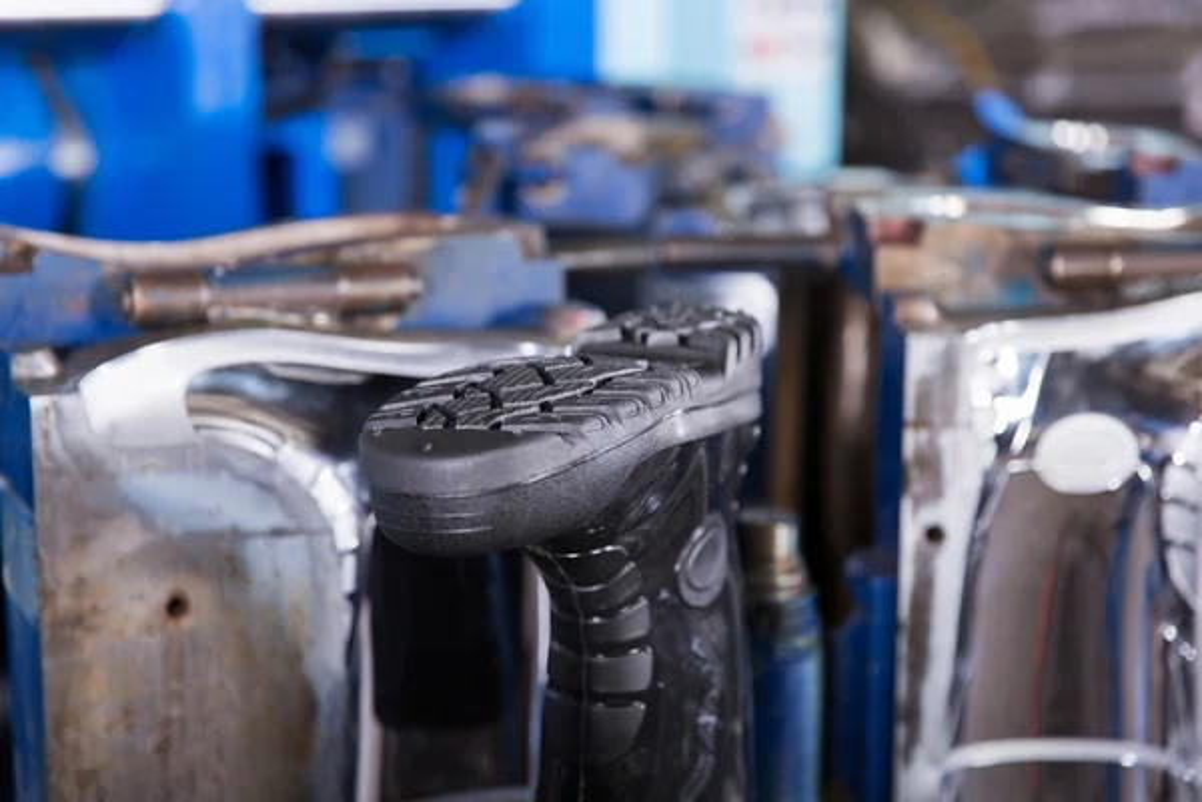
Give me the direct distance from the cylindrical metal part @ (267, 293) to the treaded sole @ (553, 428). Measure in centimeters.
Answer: It comes to 37.7 centimeters.
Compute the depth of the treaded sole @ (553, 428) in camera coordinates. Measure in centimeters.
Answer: Roughly 129.8 centimeters from the viewpoint.
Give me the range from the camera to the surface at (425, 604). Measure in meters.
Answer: Maybe 1.573 meters.
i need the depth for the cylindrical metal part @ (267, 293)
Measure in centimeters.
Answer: 160.9 centimeters or so.
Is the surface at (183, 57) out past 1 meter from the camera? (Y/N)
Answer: Y
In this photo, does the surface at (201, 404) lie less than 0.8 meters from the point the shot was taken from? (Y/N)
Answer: N
